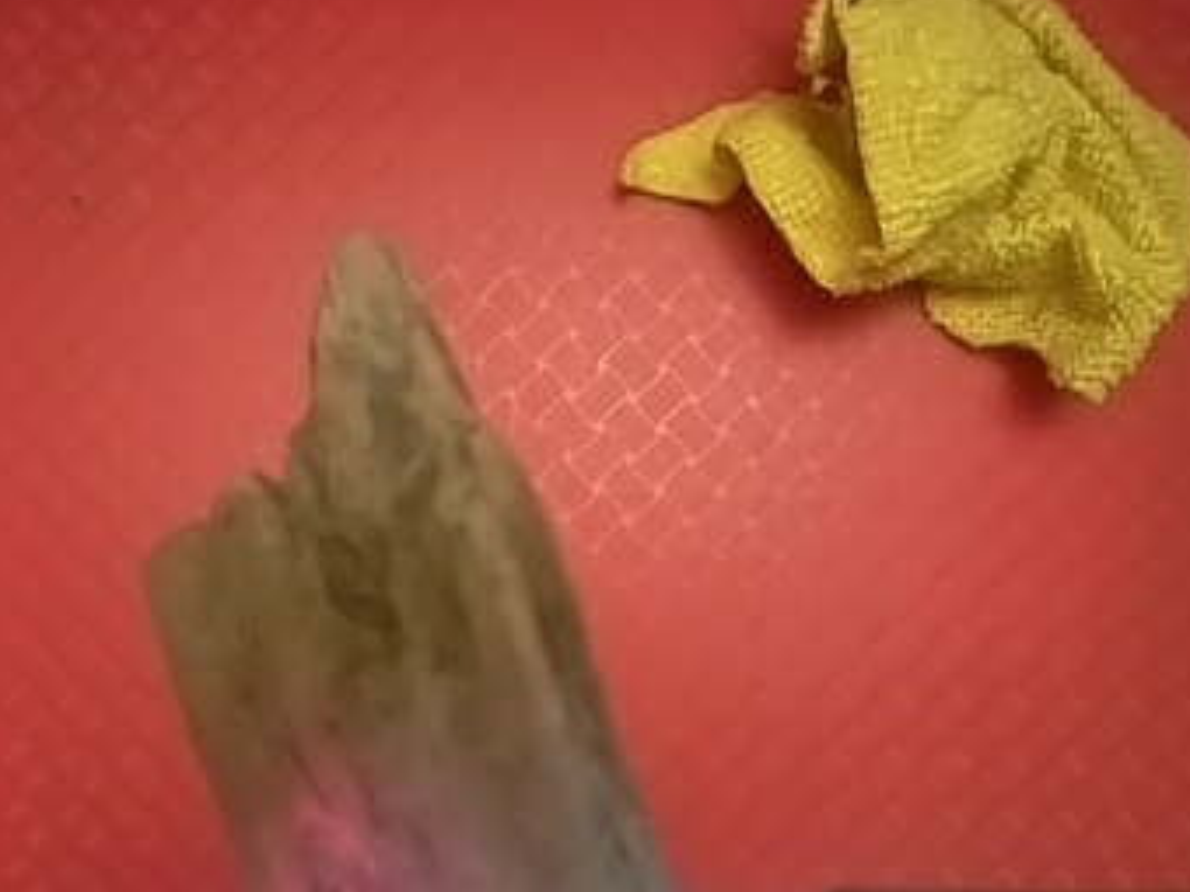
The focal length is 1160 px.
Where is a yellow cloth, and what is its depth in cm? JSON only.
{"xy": [967, 155], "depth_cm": 17.4}
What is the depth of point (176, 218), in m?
0.221
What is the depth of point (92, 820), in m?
0.224
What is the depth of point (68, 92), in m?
0.221
